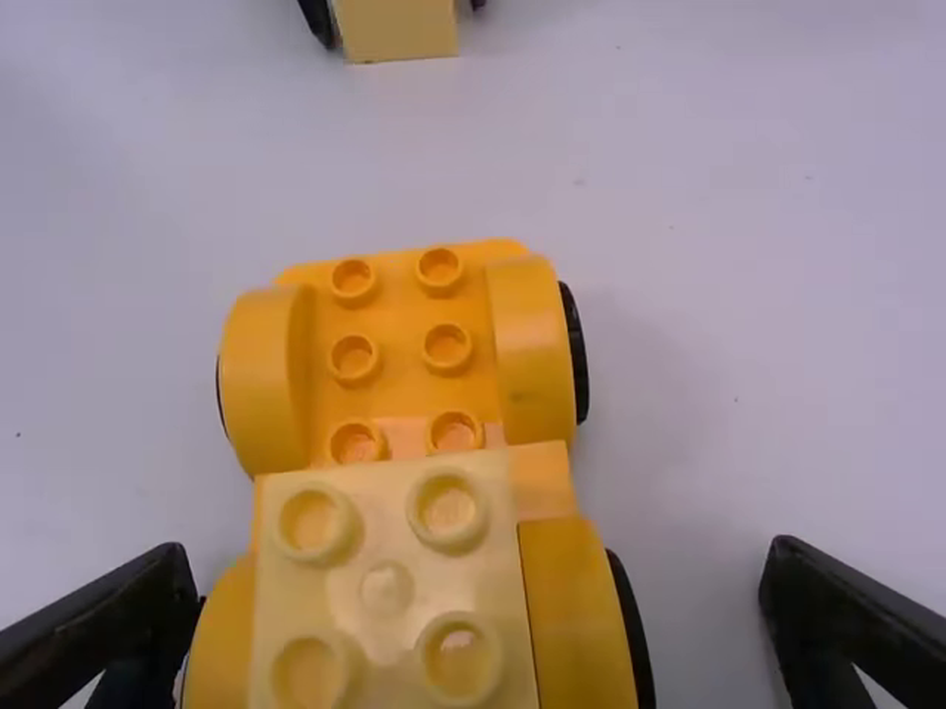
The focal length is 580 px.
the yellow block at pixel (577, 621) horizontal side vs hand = Right
